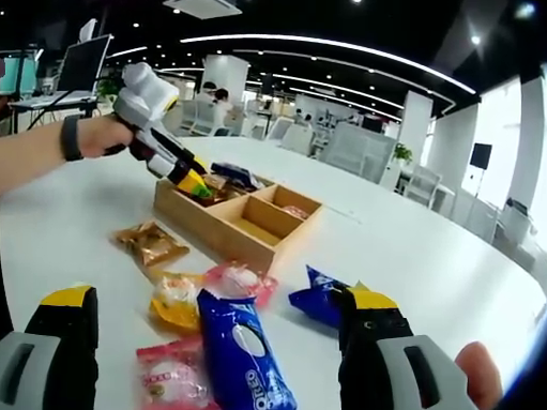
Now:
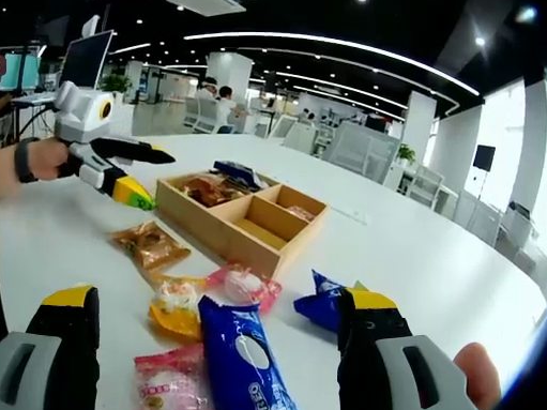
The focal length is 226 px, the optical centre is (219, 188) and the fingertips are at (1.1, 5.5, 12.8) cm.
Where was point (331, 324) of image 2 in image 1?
[325, 318]
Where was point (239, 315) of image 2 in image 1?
[235, 307]
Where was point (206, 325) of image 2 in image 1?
[204, 318]
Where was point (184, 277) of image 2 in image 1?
[183, 273]
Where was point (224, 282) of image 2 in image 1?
[221, 277]
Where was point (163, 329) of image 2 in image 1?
[163, 321]
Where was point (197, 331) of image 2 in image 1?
[196, 323]
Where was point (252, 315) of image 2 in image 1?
[248, 307]
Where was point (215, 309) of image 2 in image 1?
[213, 302]
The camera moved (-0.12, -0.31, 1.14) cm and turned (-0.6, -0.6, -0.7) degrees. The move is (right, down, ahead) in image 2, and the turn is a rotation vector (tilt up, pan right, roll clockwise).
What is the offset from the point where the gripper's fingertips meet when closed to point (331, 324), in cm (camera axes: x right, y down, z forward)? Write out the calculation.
Match in image 1: (325, 318)
Lens distortion: too large to triangulate
Depth ≈ 16.3 cm
Right of the camera ≈ 10.4 cm
Down from the camera ≈ 12.7 cm
From the fingertips = (right, down, depth) − fingertips = (10.4, 12.7, 16.3) − (1.1, 5.5, 12.8) = (9.3, 7.2, 3.5) cm
Between the fingers? no
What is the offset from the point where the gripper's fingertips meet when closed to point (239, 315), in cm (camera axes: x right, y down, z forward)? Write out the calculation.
Match in image 1: (235, 307)
Lens distortion: too large to triangulate
Depth ≈ 14.8 cm
Right of the camera ≈ 1.5 cm
Down from the camera ≈ 9.4 cm
From the fingertips = (right, down, depth) − fingertips = (1.5, 9.4, 14.8) − (1.1, 5.5, 12.8) = (0.4, 3.9, 2.0) cm
Between the fingers? no
